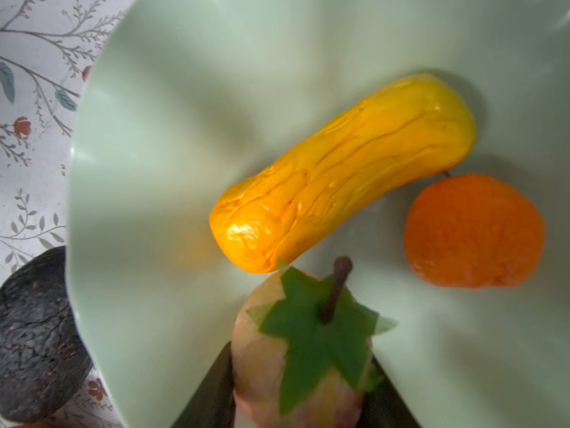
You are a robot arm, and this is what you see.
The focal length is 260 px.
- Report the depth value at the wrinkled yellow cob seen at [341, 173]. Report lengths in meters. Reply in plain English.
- The camera sees the wrinkled yellow cob seen at [341, 173] at a depth of 0.098m.
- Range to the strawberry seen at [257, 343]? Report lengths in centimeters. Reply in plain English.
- The strawberry seen at [257, 343] appears at a camera distance of 7.1cm.
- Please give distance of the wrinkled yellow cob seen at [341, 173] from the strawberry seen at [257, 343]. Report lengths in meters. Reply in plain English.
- Taking depth into account, the wrinkled yellow cob seen at [341, 173] and the strawberry seen at [257, 343] are 0.062m apart.
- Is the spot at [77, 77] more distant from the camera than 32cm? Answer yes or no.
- No.
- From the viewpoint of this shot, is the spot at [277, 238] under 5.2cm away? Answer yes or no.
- No.
